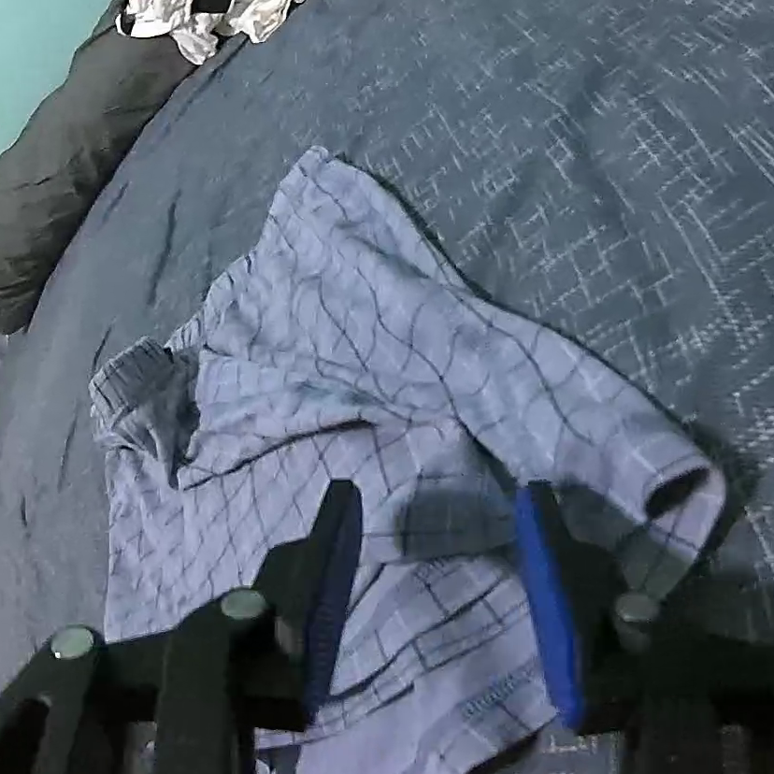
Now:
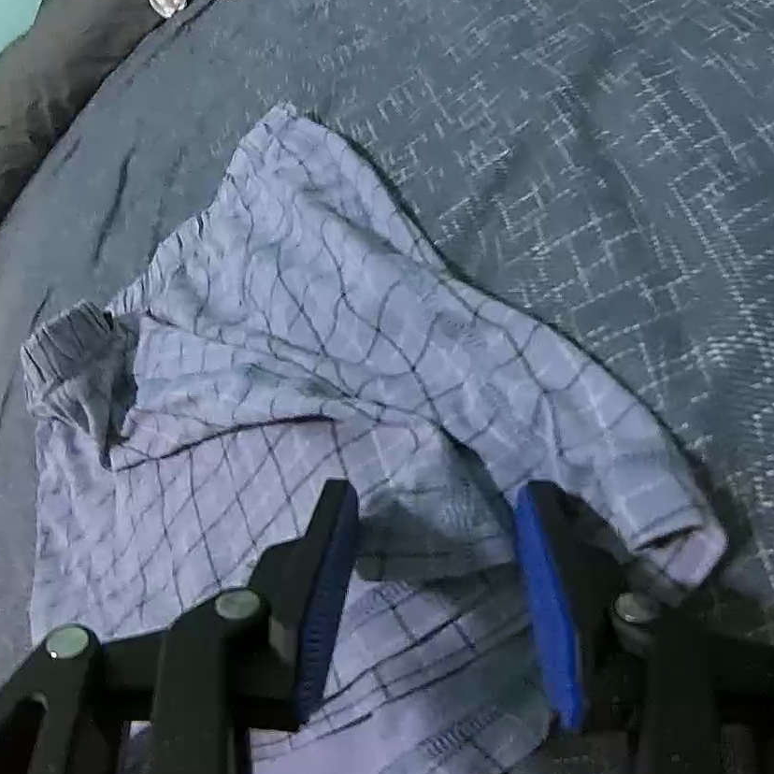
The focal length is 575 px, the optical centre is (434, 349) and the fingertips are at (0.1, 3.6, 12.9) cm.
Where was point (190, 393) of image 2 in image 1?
[248, 412]
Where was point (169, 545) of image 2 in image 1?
[234, 550]
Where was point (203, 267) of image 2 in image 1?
[253, 301]
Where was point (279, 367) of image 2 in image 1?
[324, 384]
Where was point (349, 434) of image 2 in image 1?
[388, 437]
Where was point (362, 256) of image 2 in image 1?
[393, 282]
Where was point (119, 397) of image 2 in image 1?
[183, 422]
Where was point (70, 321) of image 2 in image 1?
[134, 356]
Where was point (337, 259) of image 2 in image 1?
[372, 286]
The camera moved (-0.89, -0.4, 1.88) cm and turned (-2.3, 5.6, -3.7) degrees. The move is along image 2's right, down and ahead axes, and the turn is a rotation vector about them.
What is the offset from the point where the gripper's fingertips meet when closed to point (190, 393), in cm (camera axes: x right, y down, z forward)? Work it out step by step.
Match in image 1: (248, 412)
Lens distortion: noticeable, but triangulation still works here
Without the rotation = (248, 412) rotated by (2.3, -5.6, 3.7) degrees = (181, 376)
Disparity in y = 376 − 393 = -17 px
Pixels from centre = 376 − 349 = 27 px
Depth = (focal length × move down − pixels from centre × move ahead) / disparity = (575 × (-0.4) − 27 × 1.88) / (-17) = (-230 − 50.76) / (-17) = -280.76 / (-17) = 16.5 cm
Right of the camera ≈ -7.5 cm
Down from the camera ≈ 1.3 cm
Offset = (right, down, depth) − fingertips = (-7.5, 1.3, 16.5) − (0.1, 3.6, 12.9) = (-7.6, -2.3, 3.6) cm
Would closing now pinch that exact spot? no
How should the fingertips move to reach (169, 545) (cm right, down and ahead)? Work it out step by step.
Match in image 1: (234, 550)
Lens distortion: too large to triangulate
Estimated depth ≈ 16.3 cm
Right of the camera ≈ -8.5 cm
Down from the camera ≈ 6.3 cm
Offset = (right, down, depth) − fingertips = (-8.5, 6.3, 16.3) − (0.1, 3.6, 12.9) = (-8.6, 2.7, 3.4) cm
Would closing now pinch that exact spot? no
